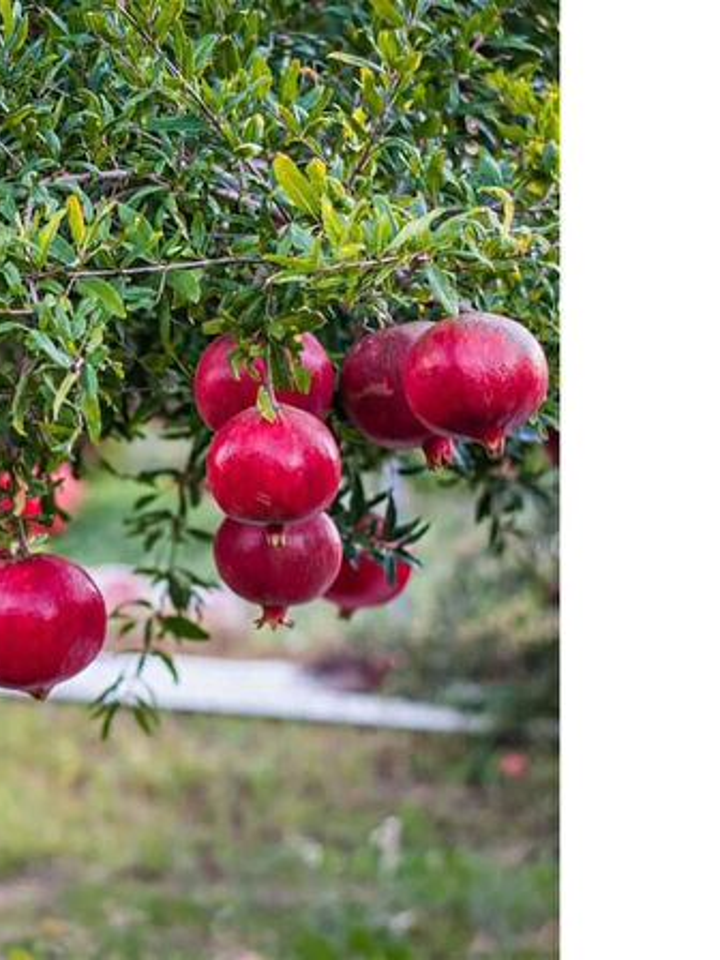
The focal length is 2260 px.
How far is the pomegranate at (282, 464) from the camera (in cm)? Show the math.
Edges: (206, 464), (341, 464)
Real size ≈ 7.3 cm
Size in pixels = 341 - 206 = 135 px
Depth = focal length · real size / size in pixels = 2260 · 7.3 / 135 = 122.2 cm
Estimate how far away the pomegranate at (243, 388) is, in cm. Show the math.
Edges: (192, 386), (334, 370)
Real size ≈ 8.1 cm
Size in pixels = √((334 - 192)² + (386 - 370)²) = 143 px
Depth = focal length · real size / size in pixels = 2260 · 8.1 / 143 = 128.0 cm
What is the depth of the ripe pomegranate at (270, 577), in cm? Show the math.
Edges: (213, 557), (343, 557)
Real size ≈ 7.8 cm
Size in pixels = 343 - 213 = 130 px
Depth = focal length · real size / size in pixels = 2260 · 7.8 / 130 = 135.6 cm
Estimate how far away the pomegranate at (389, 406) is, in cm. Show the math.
Edges: (428, 322), (429, 466)
Real size ≈ 8.7 cm
Size in pixels = √((429 - 428)² + (466 - 322)²) = 144 px
Depth = focal length · real size / size in pixels = 2260 · 8.7 / 144 = 136.5 cm
